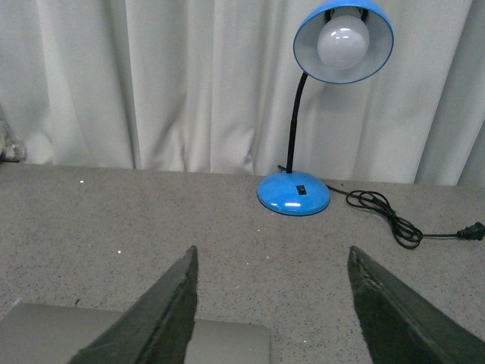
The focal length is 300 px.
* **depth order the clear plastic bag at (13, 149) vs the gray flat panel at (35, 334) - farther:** clear plastic bag
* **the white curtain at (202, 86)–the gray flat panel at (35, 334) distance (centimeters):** 48.1
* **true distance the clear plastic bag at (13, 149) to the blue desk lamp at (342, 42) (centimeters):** 77.9
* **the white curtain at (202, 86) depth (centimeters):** 60.7
